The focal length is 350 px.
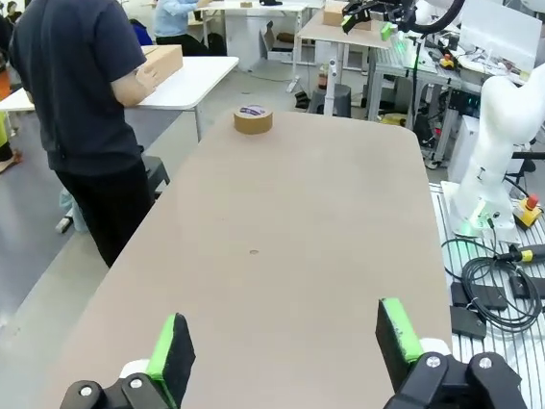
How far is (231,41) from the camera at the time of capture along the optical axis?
3851 millimetres

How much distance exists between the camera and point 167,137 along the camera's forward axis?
2.807m

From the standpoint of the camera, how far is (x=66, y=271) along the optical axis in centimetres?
164.6

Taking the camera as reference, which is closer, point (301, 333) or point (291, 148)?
point (301, 333)

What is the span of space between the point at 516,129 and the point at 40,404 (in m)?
1.036

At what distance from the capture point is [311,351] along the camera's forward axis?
1.545 feet

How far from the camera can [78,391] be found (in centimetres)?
9.1

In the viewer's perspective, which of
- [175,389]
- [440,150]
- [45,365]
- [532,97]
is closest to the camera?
[175,389]

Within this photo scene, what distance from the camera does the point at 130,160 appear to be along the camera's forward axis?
1.009 meters

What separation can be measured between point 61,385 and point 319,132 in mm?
852

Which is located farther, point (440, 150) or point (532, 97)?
point (440, 150)

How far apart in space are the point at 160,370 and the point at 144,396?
0.016 m

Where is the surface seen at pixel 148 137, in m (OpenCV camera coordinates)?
(-1.053, -0.580, 2.803)

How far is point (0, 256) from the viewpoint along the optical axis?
1.695 meters

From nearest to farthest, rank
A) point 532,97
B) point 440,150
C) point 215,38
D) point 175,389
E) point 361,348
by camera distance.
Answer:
point 175,389 < point 361,348 < point 532,97 < point 440,150 < point 215,38

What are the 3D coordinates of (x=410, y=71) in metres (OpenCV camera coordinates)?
(0.924, -0.880, 2.072)

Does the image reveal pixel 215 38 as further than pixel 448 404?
Yes

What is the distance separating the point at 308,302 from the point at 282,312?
4.6cm

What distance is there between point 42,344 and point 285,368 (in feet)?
4.780

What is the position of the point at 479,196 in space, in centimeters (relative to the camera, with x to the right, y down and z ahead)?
(56.2, -2.4, 83.0)

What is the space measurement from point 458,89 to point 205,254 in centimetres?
225.0

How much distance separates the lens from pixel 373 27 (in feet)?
7.576

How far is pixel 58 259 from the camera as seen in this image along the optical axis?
170.9 cm
